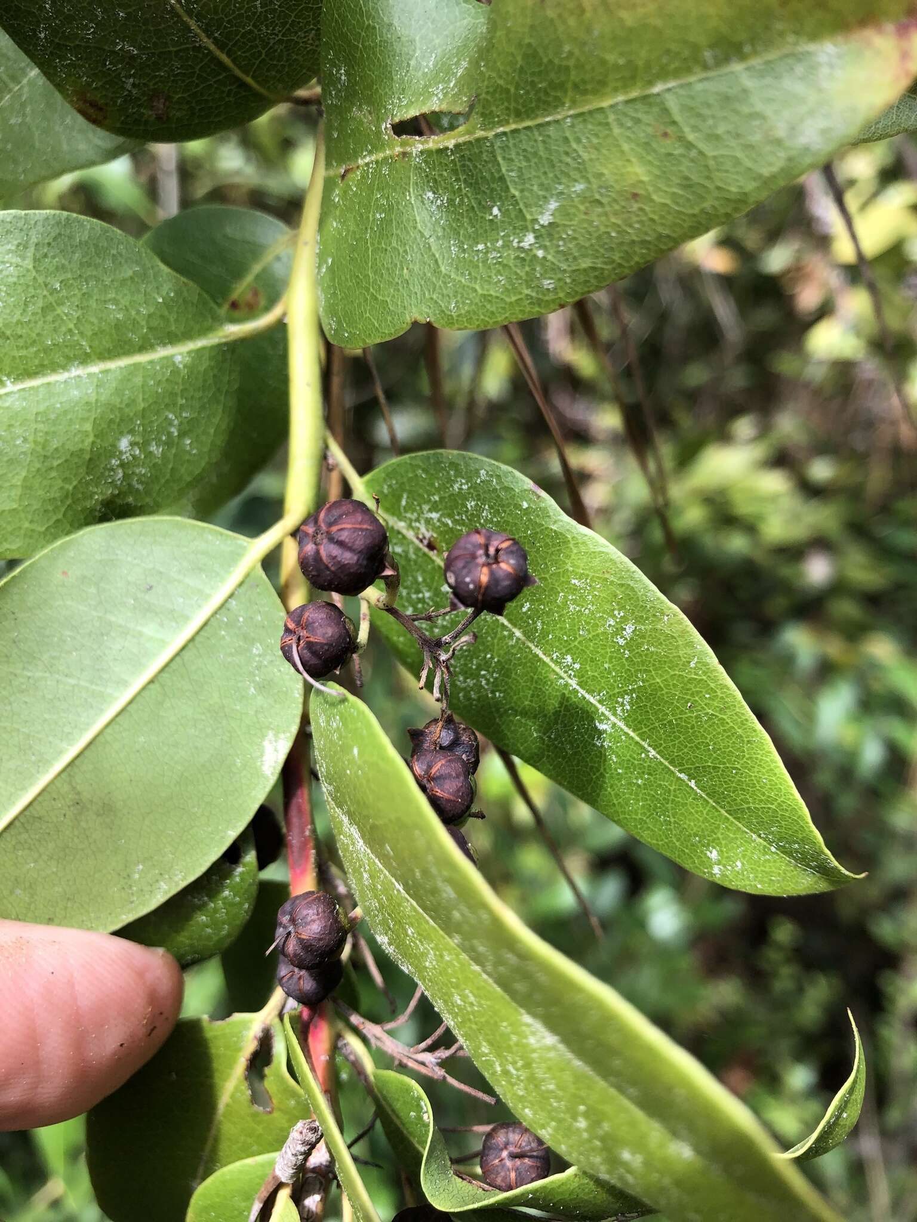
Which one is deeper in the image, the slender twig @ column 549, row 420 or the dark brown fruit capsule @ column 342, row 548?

The slender twig.

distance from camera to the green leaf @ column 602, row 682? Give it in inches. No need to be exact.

About 4 inches.

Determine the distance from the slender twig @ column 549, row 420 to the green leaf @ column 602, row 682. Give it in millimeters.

About 30 millimeters.

